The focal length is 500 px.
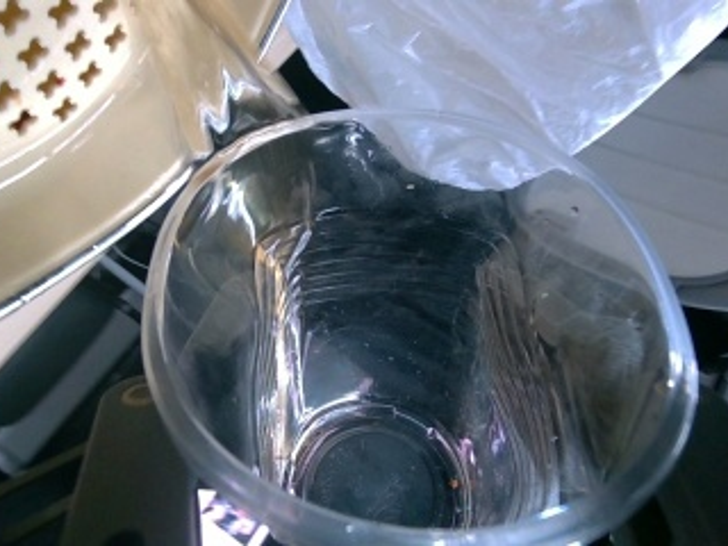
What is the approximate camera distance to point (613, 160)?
367 mm

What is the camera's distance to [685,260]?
32.5 centimetres

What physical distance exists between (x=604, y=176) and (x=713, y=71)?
0.103 meters

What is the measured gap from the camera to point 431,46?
23.0 centimetres

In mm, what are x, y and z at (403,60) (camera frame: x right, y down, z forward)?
(19, -103, 240)

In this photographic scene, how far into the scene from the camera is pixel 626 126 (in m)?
0.373

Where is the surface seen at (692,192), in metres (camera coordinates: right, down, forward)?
(0.217, -0.054, 0.337)

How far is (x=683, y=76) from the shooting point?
14.44 inches

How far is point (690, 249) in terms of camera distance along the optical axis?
0.326 m

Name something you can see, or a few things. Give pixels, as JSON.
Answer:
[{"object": "empty glass", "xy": [403, 342]}]

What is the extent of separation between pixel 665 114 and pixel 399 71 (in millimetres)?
231

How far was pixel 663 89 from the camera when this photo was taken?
37.0cm

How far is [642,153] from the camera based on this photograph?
36.0cm
